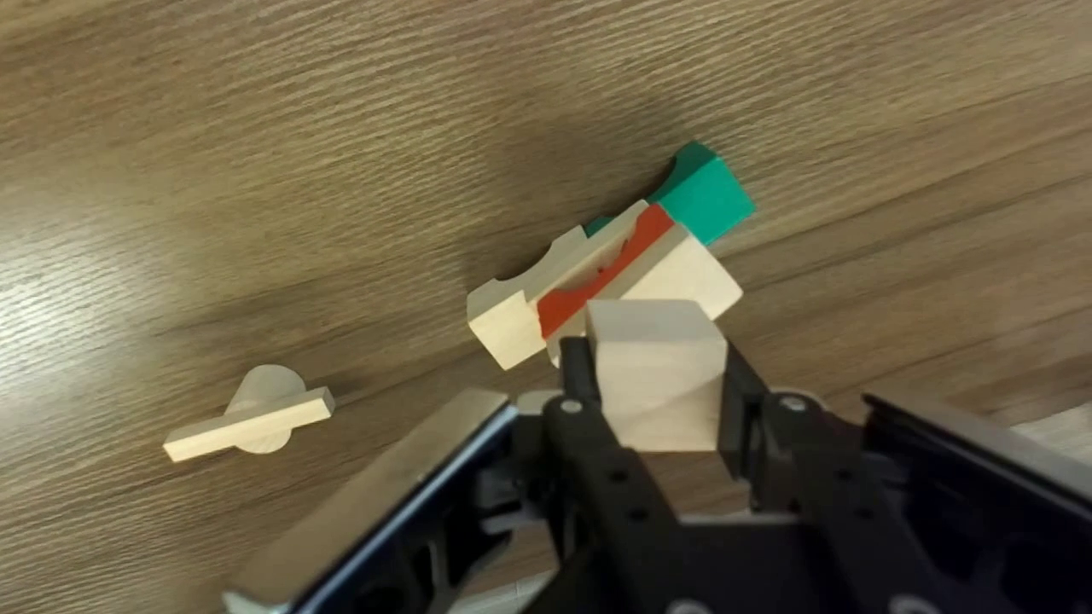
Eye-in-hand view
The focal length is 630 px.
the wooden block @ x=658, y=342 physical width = 29 millimeters
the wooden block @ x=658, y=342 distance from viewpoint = 146 millimeters
